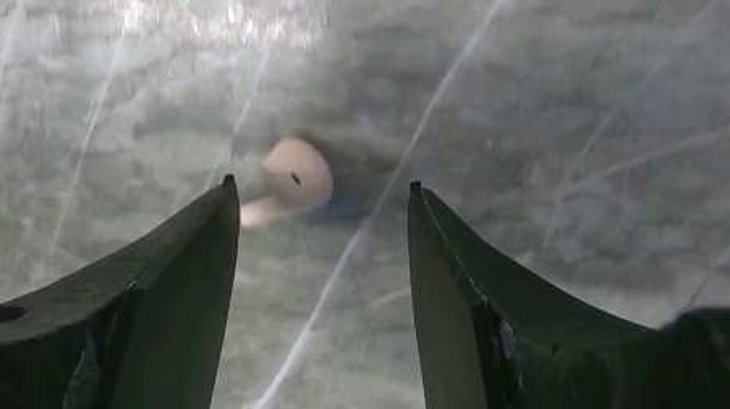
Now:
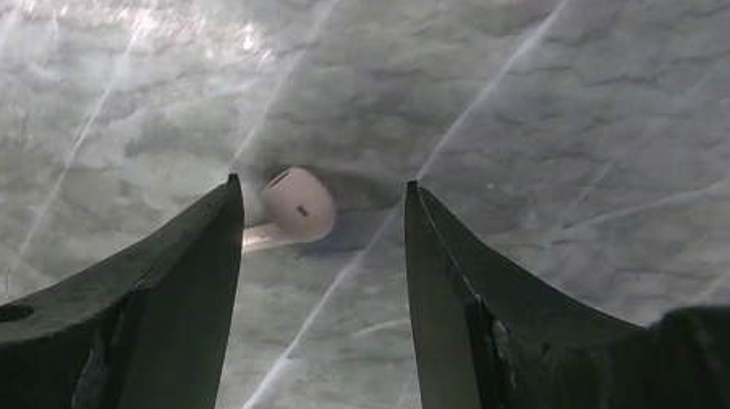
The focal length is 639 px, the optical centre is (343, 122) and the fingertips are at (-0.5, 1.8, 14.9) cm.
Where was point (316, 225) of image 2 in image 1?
[316, 195]
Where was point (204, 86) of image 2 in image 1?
[196, 63]
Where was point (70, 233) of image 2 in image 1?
[95, 216]
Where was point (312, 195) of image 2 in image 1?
[309, 164]
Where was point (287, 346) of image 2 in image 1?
[308, 318]
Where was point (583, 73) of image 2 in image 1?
[572, 14]
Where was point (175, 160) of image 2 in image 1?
[180, 139]
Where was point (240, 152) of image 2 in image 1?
[238, 126]
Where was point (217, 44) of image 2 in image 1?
[203, 20]
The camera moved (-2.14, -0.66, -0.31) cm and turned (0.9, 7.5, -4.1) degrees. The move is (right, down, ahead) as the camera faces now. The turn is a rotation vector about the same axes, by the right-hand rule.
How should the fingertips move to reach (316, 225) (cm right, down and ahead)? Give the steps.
Match in image 1: (316, 195)
Lens distortion: small
Corrected for the turn = (316, 195) rotated by (-0.9, -7.5, 4.1) degrees = (226, 201)
Disparity in x = 226 - 316 = -90 px
Pixels from centre = 226 - 343 = -117 px
Depth = (focal length × move right - pixels from centre × move ahead) / disparity = (639 × (-2.14) - (-117) × (-0.31)) / (-90) = (-1367.46 - 36.27) / (-90) = -1403.73 / (-90) = 15.6 cm
Right of the camera = (x - centre x) × depth / focal length = (316 - 343) × 15.6 / 639 = -0.7 cm
Down from the camera = (y - centre y) × depth / focal length = (225 - 122) × 15.6 / 639 = 2.5 cm
From the fingertips = (right, down, depth) - fingertips = (-0.7, 2.5, 15.6) - (-0.5, 1.8, 14.9) = (-0.2, 0.7, 0.7) cm
Between the fingers? maybe
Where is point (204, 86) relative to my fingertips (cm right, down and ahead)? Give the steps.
Match in image 1: (196, 63)
Lens distortion: small
Corrected for the turn = (196, 63) rotated by (-0.9, -7.5, 4.1) degrees = (110, 57)
Disparity in x = 110 - 204 = -94 px
Pixels from centre = 110 - 343 = -233 px
Depth = (focal length × move right - pixels from centre × move ahead) / disparity = (639 × (-2.14) - (-233) × (-0.31)) / (-94) = (-1367.46 - 72.23) / (-94) = -1439.69 / (-94) = 15.3 cm
Right of the camera = (x - centre x) × depth / focal length = (204 - 343) × 15.3 / 639 = -3.3 cm
Down from the camera = (y - centre y) × depth / focal length = (86 - 122) × 15.3 / 639 = -0.9 cm
From the fingertips = (right, down, depth) - fingertips = (-3.3, -0.9, 15.3) - (-0.5, 1.8, 14.9) = (-2.8, -2.7, 0.4) cm
Between the fingers? no
